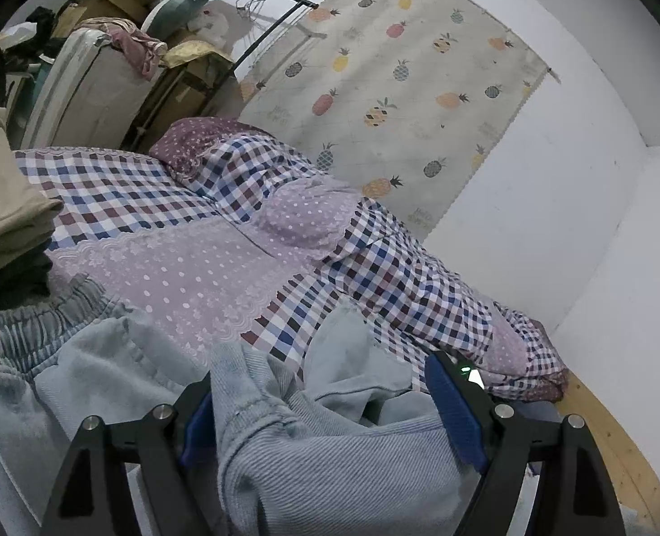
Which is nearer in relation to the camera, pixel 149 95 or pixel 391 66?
pixel 149 95

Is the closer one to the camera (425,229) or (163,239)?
(163,239)

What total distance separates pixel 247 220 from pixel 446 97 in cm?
107.0

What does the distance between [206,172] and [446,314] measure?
2.617ft

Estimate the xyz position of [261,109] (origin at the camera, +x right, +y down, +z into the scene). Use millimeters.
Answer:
(-314, -739, 1109)

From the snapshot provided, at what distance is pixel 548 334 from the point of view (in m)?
1.263

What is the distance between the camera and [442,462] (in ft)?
0.242

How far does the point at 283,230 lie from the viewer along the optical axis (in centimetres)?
70.3

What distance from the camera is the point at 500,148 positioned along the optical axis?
1074 millimetres

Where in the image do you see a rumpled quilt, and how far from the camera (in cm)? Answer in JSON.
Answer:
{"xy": [381, 275], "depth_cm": 76.1}

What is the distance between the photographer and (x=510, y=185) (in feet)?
3.652

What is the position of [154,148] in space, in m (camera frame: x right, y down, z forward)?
(-0.486, -0.338, 0.607)

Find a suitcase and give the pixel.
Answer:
(84, 86)

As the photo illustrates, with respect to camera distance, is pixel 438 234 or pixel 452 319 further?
pixel 438 234

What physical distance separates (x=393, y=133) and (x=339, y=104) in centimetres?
27.2

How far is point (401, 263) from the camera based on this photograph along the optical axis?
30.47 inches

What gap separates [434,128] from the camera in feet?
3.559

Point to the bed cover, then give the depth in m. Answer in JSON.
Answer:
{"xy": [165, 266], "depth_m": 0.349}

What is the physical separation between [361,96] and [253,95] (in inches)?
19.82

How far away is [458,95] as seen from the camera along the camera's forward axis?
1.030 metres
